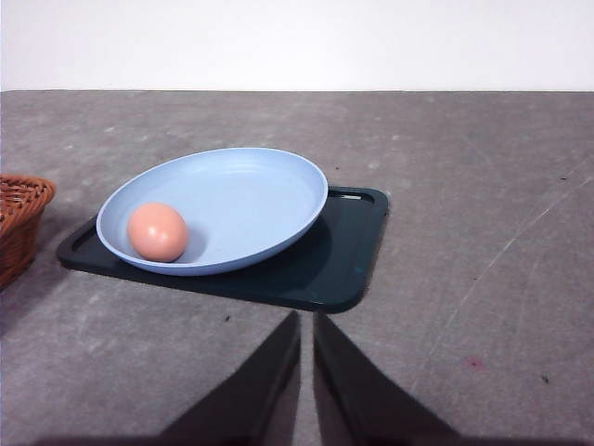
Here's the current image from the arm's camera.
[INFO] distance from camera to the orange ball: 31.6 cm
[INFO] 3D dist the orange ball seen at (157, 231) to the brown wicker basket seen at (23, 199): 10.9 cm
